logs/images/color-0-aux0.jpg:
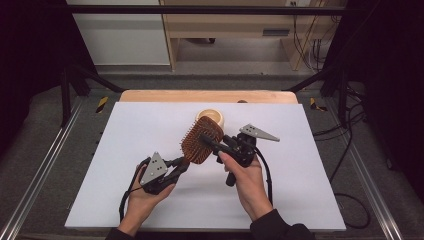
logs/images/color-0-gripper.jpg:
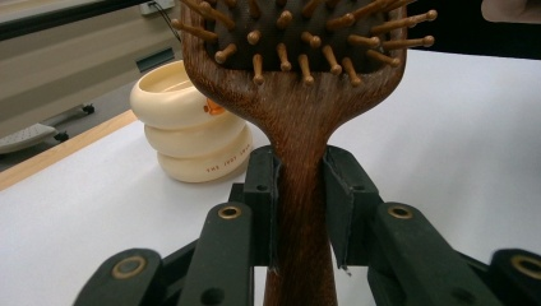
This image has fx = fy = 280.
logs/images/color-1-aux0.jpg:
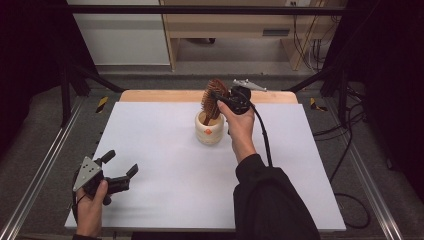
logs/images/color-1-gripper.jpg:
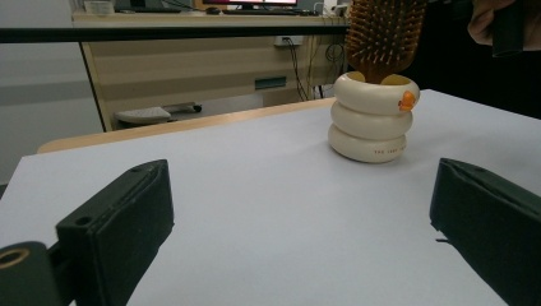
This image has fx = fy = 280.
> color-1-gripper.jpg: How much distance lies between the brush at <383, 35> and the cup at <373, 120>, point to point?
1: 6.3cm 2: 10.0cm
2
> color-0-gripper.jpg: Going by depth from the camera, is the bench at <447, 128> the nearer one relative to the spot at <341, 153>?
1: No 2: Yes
1
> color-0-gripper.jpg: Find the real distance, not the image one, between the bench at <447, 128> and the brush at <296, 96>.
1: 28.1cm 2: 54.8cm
1
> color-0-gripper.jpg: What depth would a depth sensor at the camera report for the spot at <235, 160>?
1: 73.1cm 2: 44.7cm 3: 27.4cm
3
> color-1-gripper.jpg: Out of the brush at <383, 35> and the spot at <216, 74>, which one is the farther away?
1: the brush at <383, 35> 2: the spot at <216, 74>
2
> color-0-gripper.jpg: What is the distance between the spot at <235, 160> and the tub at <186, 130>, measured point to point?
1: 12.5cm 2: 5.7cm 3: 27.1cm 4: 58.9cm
2
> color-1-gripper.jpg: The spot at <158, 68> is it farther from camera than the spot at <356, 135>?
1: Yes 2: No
1
